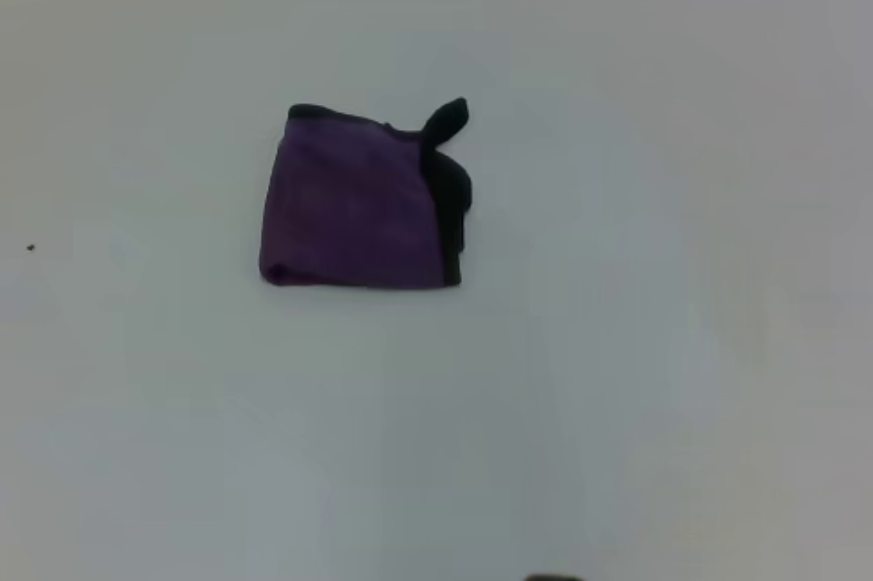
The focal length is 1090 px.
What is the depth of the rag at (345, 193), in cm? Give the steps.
True size ≈ 11.6 cm
Opposite edges: (267, 193), (471, 193)
Size in pixels = 471 − 267 = 204 px
Depth = focal length × true size ÷ size in pixels = 1090 × 11.6 ÷ 204 = 62.0 cm
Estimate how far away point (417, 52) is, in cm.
69.3
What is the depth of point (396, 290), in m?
0.593
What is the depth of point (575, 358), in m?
0.570
